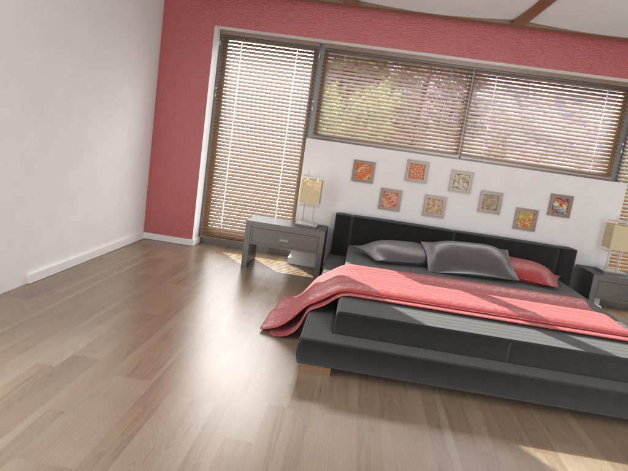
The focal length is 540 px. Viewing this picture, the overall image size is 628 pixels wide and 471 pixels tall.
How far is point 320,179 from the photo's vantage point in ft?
16.7

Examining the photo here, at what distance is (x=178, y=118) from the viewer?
5216 mm

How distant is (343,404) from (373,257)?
6.16 feet

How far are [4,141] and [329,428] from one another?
244cm

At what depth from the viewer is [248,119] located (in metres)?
5.33

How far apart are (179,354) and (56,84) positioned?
2028 millimetres

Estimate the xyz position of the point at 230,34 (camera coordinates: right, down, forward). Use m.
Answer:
(-0.80, -1.92, 5.20)

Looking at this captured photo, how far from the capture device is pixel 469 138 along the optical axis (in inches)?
204

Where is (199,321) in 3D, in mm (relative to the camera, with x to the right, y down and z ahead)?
(-704, 524, 3331)

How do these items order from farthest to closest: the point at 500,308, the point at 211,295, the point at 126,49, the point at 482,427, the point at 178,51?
the point at 178,51 > the point at 126,49 > the point at 211,295 > the point at 500,308 > the point at 482,427

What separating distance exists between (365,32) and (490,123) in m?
1.44

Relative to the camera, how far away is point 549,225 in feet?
16.3

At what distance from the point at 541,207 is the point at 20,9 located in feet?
14.1

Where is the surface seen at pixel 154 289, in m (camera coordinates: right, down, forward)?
(-1.12, 0.38, 3.82)

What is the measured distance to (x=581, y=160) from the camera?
5166 millimetres

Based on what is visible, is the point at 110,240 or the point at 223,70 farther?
the point at 223,70

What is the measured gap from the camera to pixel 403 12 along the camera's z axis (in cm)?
466

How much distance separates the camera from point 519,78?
201 inches

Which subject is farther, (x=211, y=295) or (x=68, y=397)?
(x=211, y=295)

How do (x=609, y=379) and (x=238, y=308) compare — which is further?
(x=238, y=308)

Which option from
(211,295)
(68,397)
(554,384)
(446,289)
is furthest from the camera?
(211,295)

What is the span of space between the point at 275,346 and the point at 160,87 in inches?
125

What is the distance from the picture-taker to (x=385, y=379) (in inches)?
113
